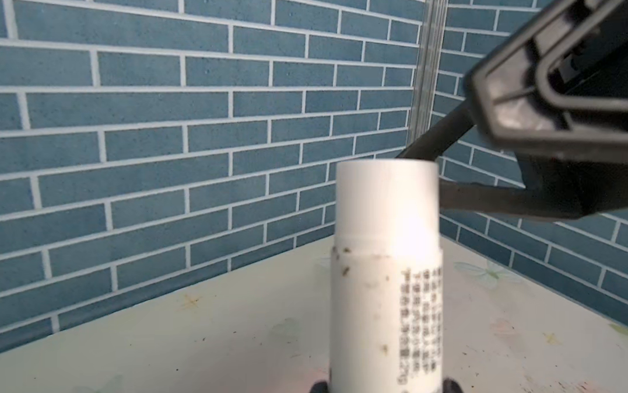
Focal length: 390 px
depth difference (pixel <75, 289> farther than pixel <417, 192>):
462 millimeters
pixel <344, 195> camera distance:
83 millimeters
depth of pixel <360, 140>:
751 millimeters
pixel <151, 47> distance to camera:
493 millimeters
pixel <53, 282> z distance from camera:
524 millimeters
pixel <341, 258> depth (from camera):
81 millimeters
